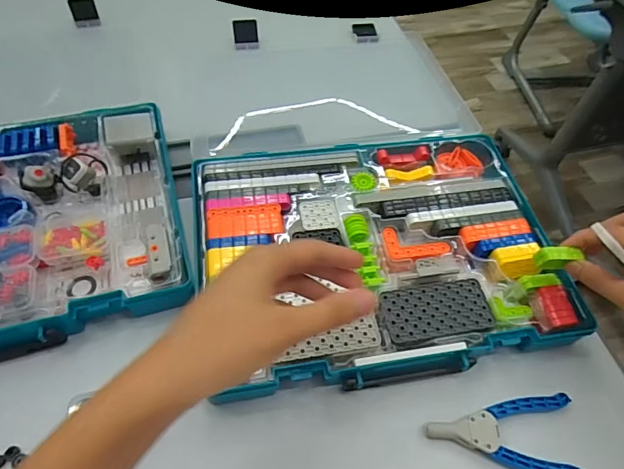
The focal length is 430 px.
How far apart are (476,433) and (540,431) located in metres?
0.059

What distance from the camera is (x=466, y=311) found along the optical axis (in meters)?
0.397

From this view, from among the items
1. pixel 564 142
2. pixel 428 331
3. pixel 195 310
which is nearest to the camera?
pixel 195 310

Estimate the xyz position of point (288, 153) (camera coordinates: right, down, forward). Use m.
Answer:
(-0.027, -0.095, 0.504)

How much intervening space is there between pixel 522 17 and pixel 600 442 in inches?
70.62

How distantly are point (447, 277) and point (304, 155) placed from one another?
0.692ft

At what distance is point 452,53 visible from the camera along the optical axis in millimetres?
1795

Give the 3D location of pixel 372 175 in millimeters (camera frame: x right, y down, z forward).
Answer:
(69, -67, 488)

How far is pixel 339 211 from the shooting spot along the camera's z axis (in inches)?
18.04

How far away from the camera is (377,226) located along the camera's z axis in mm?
452

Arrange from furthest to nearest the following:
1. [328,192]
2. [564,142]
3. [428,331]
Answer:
[564,142]
[328,192]
[428,331]

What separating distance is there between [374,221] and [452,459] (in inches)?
9.04

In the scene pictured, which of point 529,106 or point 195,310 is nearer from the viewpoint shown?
point 195,310

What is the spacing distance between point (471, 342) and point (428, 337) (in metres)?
0.039

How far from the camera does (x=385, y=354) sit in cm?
37.3

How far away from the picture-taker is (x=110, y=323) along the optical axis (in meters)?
0.419

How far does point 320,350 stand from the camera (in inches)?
14.54

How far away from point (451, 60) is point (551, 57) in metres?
0.381

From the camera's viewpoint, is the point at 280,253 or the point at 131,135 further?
the point at 131,135

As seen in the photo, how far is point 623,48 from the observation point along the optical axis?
2.967 feet

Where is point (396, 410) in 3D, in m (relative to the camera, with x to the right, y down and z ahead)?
(0.075, 0.156, 0.381)

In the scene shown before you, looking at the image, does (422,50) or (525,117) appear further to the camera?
(525,117)

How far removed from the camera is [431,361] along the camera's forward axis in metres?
0.377
